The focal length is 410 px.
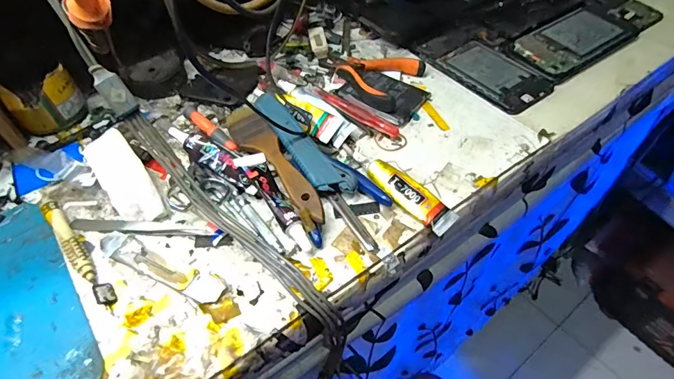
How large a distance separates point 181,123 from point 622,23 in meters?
0.55

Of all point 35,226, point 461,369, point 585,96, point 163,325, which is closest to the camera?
point 163,325

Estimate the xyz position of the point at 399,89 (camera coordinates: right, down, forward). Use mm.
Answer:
(68, -109, 441)

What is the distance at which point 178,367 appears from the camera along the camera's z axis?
267 millimetres

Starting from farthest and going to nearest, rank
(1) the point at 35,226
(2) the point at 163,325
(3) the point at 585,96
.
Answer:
(3) the point at 585,96 → (1) the point at 35,226 → (2) the point at 163,325

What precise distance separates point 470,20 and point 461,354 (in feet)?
2.95

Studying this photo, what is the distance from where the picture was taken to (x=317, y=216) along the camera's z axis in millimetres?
318

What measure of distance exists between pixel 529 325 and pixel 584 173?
750 millimetres

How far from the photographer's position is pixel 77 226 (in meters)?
0.35

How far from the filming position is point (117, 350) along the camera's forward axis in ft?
0.91

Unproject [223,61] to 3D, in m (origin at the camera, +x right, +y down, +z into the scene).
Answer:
(-0.139, -0.157, 0.493)

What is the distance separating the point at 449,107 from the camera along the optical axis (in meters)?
0.43

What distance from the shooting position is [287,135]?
0.37 meters

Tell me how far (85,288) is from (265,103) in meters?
0.22

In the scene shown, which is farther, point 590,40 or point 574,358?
point 574,358

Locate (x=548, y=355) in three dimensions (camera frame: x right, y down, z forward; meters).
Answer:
(0.581, 0.457, 1.118)

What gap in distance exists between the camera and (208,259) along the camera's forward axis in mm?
322

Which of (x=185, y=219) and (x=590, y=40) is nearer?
(x=185, y=219)

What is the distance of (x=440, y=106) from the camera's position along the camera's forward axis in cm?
43.5

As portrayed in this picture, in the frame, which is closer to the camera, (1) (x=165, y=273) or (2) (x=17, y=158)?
(1) (x=165, y=273)

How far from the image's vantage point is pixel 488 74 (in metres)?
0.46

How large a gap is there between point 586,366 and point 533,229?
0.73 metres

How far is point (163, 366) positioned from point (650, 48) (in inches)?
24.30
